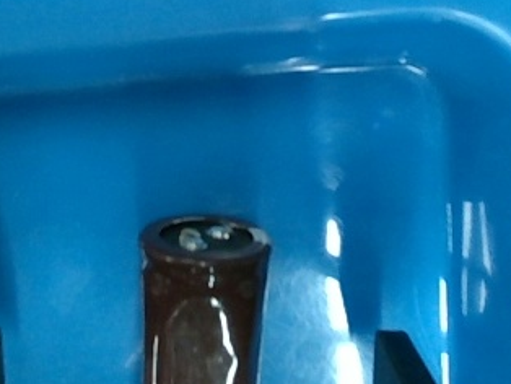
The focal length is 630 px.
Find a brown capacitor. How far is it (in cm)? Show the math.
Location: (199, 371)
Opposite edges: (145, 360), (257, 364)
Size in the image = sqrt((257 - 145)^2 + (364 - 360)^2) = 112 px
Real size: about 2.4 cm
Depth = focal length * real size / size in the image = 630 * 2.4 / 112 = 13.5 cm
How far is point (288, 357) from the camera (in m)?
0.162
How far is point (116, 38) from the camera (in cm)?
12.0
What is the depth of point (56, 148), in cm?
15.4
